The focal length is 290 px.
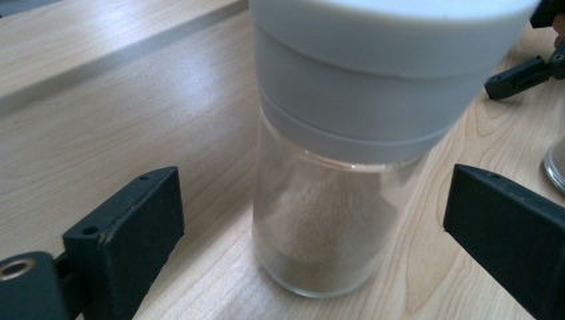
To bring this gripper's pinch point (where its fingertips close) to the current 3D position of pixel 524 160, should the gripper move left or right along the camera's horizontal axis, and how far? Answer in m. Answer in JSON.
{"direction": "right", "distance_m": 0.175}

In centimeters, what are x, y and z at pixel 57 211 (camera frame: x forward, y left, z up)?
(17.7, 13.9, -3.2)

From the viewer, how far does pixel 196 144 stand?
8.50 inches

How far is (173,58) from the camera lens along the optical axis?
0.947ft

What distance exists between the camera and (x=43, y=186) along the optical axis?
0.188m

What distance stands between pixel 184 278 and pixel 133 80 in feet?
0.638

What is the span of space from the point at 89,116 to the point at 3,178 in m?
0.070

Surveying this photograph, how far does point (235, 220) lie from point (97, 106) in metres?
0.164

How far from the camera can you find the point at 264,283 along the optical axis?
153 mm

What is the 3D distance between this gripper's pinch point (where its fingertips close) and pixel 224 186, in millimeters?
93

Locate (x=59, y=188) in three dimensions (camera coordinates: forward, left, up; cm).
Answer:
(18.7, 14.6, -1.8)

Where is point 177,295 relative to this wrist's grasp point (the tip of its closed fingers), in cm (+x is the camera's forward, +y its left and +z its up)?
(3.5, 6.4, -6.2)

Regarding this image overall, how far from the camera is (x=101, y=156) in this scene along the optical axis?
20.7 centimetres

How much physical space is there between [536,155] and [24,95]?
421 mm

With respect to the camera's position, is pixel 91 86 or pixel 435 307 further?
pixel 91 86

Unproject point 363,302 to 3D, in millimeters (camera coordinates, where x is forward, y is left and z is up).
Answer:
(149, -41, -73)

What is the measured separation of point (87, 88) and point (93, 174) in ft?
0.341

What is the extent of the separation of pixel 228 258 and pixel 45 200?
0.125 m

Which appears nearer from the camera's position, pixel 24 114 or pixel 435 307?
pixel 435 307

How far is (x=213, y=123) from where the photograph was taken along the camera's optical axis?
232 mm

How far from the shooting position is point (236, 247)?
0.545 ft

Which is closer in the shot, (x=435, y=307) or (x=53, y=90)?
(x=435, y=307)

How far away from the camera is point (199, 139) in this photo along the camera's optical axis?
22.0 centimetres

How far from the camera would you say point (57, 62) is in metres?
0.276

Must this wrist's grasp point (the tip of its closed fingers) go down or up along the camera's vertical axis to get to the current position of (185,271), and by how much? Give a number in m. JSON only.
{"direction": "down", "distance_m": 0.053}
